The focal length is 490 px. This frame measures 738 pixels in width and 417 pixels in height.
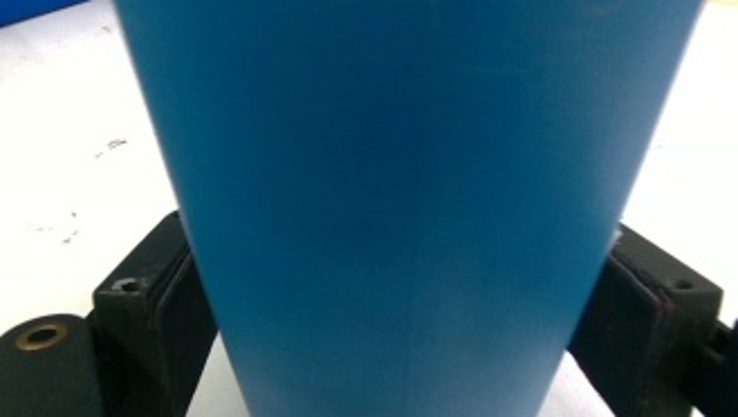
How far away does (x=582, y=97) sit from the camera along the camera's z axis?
43 millimetres

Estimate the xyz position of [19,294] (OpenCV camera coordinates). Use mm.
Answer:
(-118, 29, 156)

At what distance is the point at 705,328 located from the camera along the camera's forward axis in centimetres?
6.9

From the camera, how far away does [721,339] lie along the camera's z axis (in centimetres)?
7.0

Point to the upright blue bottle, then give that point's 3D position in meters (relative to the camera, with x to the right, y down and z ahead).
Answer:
[402, 191], at (0.003, -0.001, 0.040)

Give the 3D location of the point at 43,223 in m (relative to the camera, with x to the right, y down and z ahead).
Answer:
(-0.126, 0.006, 0.180)

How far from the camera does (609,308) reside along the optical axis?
0.08 metres

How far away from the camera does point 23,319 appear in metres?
0.15

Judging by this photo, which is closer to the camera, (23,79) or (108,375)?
(108,375)

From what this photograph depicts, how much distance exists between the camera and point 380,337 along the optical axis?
0.06m

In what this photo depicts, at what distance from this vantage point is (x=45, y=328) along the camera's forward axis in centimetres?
5.9

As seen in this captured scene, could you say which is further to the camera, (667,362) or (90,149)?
(90,149)

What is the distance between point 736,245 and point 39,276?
0.24m

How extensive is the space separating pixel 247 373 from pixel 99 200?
0.16 metres

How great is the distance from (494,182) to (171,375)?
0.05m

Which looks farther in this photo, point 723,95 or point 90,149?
point 723,95

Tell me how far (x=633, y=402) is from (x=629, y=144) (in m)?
0.05

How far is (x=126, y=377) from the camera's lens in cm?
6.6
